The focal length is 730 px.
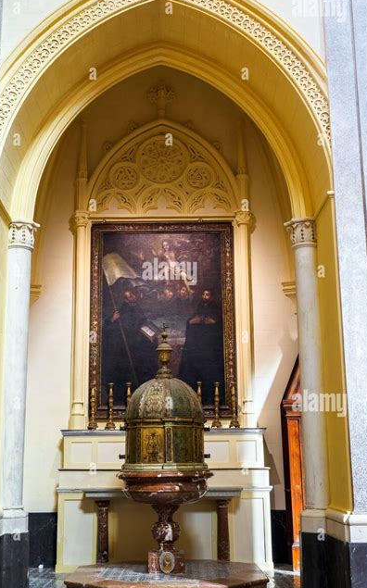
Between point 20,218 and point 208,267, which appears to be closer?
point 20,218

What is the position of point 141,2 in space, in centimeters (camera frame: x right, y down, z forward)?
(-40, -276, 687)

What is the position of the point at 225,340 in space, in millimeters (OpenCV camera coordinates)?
(530, 583, 9144)

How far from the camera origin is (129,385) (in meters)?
8.78

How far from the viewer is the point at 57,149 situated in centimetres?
966

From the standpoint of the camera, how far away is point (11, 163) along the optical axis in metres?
6.75

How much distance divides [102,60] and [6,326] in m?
2.89

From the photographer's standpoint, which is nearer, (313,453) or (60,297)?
(313,453)

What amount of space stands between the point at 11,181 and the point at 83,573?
3.84 m

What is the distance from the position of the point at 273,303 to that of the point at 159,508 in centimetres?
337

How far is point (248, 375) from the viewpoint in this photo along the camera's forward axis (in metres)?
9.01

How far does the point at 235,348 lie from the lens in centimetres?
913

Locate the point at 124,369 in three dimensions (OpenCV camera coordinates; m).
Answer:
(-0.74, 0.94, 9.07)

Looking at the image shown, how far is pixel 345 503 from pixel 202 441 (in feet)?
5.67

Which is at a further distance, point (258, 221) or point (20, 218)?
point (258, 221)

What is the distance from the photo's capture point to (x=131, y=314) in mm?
9231

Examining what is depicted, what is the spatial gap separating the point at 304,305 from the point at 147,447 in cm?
201

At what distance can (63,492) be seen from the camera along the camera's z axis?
27.5 ft

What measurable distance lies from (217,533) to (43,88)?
5.21 metres

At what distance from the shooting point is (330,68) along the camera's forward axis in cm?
649

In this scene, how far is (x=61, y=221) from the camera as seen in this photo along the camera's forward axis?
9.57m
